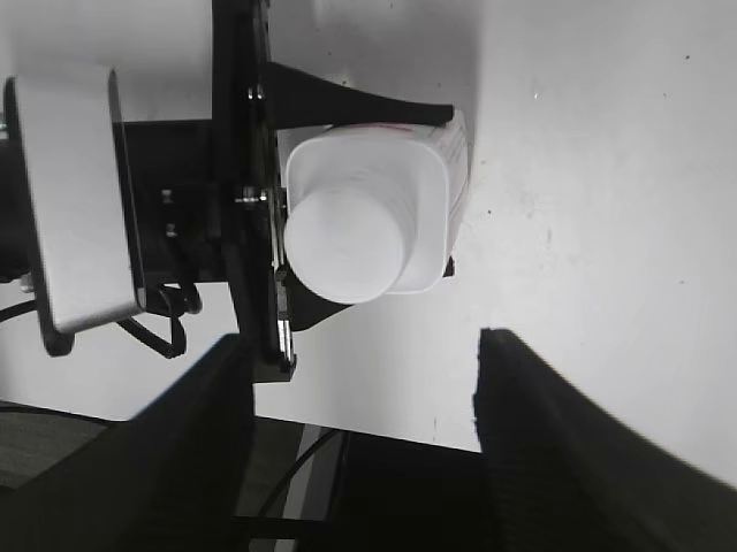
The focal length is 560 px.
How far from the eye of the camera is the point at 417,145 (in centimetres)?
18.2

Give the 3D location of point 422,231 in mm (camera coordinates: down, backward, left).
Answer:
(-8, -187, -17)

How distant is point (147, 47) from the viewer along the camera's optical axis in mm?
302

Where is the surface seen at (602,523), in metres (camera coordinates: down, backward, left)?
(0.030, -0.063, -0.026)

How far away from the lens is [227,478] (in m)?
0.103

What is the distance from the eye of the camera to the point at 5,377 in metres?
0.442

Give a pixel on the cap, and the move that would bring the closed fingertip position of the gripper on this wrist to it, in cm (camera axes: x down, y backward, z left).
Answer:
(343,244), offset (-2.9, -4.7, 0.7)

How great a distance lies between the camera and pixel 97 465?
0.239 feet

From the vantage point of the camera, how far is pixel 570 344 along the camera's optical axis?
0.295 m

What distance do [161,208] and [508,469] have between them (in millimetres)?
150

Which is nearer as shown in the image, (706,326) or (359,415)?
(706,326)

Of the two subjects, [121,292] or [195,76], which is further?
[195,76]

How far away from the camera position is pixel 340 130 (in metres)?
0.196

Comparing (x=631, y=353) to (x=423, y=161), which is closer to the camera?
(x=423, y=161)

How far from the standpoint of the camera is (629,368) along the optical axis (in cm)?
29.1

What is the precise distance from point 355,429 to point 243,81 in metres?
0.231

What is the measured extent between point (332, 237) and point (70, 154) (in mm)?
71

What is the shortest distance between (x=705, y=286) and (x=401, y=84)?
0.171 metres
